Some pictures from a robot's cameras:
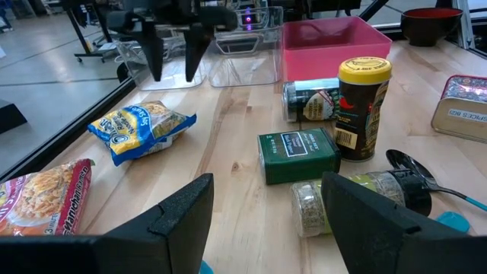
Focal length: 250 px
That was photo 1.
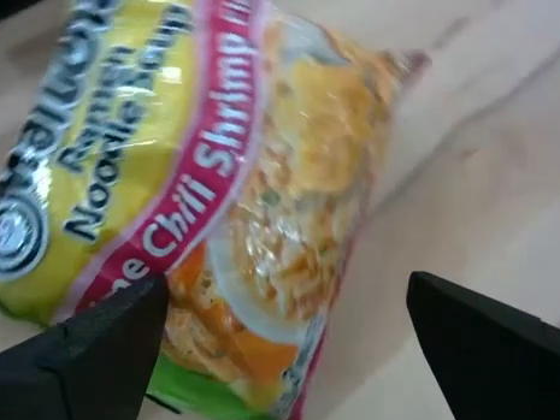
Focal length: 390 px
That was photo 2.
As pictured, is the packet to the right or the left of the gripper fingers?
left
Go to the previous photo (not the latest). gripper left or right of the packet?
right
